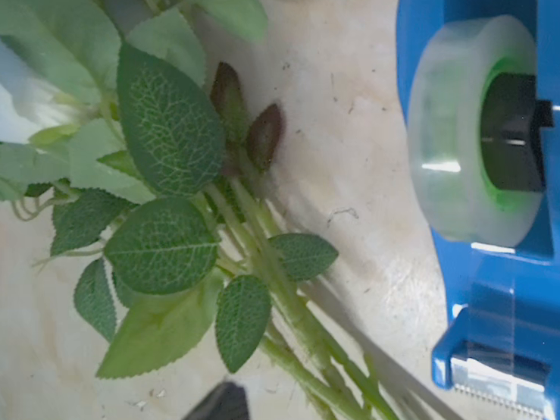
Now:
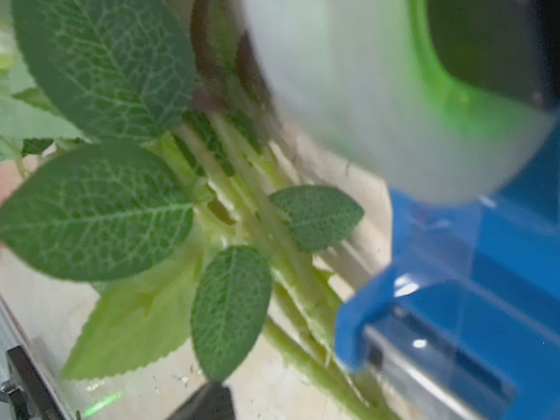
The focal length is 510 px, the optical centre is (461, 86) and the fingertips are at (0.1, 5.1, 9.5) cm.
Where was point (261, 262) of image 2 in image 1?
[262, 287]
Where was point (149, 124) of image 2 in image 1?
[192, 185]
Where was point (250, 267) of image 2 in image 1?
[255, 291]
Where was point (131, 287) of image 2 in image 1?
[146, 308]
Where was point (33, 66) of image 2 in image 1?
[129, 143]
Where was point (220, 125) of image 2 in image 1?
[236, 186]
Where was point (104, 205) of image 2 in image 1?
[165, 241]
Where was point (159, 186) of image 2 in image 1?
[197, 229]
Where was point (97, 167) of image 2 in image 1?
[163, 214]
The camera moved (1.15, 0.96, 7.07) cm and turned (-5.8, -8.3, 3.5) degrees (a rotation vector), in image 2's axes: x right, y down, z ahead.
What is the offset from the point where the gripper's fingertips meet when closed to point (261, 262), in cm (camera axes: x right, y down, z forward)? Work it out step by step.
Same point in image 1: (262, 287)
Lens distortion: small
With the camera's turn undone = (262, 287) rotated by (5.8, 8.3, -3.5) degrees = (358, 231)
Shift in x = 358 - 261 = 97 px
Pixels from centre = 358 - 461 = -103 px
Depth = (focal length * move right - pixels from centre * move ahead) / shift = (510 * 1.15 - (-103) * 7.07) / 97 = (586.5 - (-728.21)) / 97 = 1314.71 / 97 = 13.6 cm
Right of the camera ~ -5.3 cm
Down from the camera ~ 4.3 cm
From the fingertips = (right, down, depth) - fingertips = (-5.3, 4.3, 13.6) - (0.1, 5.1, 9.5) = (-5.4, -0.8, 4.1) cm
Is that point where the fingertips would close? no
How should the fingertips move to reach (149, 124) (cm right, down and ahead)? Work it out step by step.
Same point in image 1: (192, 185)
Lens distortion: small
With the camera's turn undone = (192, 185) rotated by (5.8, 8.3, -3.5) degrees = (288, 141)
Shift in x = 288 - 149 = 139 px
Pixels from centre = 288 - 461 = -173 px
Depth = (focal length * move right - pixels from centre * move ahead) / shift = (510 * 1.15 - (-173) * 7.07) / 139 = (586.5 - (-1223.11)) / 139 = 1809.61 / 139 = 13.0 cm
Right of the camera = (x - centre x) * depth / focal length = (149 - 461) * 13.0 / 510 = -8.0 cm
Down from the camera = (y - centre y) * depth / focal length = (124 - 86) * 13.0 / 510 = 1.0 cm
From the fingertips = (right, down, depth) - fingertips = (-8.0, 1.0, 13.0) - (0.1, 5.1, 9.5) = (-8.1, -4.1, 3.5) cm
Is that point where the fingertips would close? no
